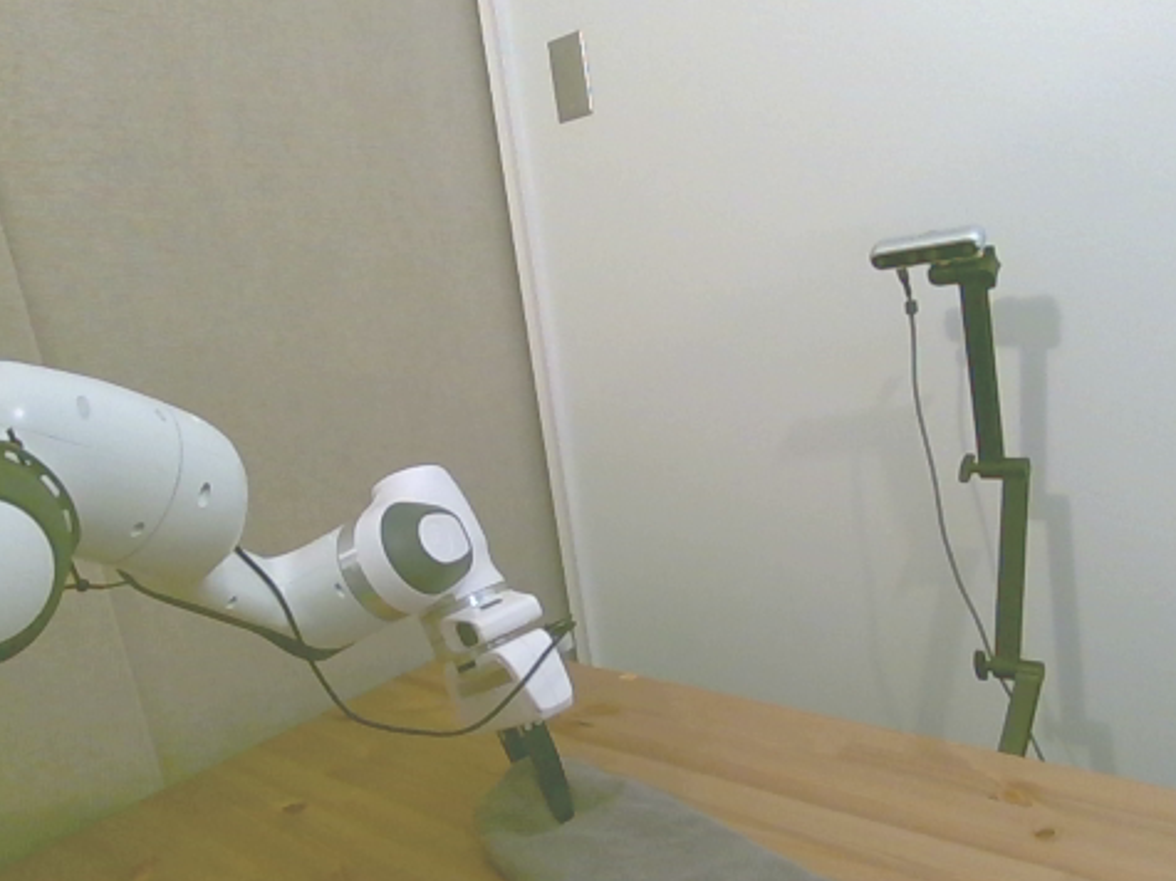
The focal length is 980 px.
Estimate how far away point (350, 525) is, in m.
0.82
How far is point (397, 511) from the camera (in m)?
0.81
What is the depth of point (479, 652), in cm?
85.9
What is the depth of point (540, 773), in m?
0.89
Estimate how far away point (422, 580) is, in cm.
79.6
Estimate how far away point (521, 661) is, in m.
0.83
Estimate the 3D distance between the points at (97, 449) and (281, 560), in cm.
29.8
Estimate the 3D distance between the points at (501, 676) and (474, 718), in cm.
10.7
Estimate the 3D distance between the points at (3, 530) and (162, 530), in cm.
14.6
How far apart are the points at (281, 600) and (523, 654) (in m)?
0.21
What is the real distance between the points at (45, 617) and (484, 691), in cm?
47.6
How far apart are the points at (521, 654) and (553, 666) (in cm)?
3.0
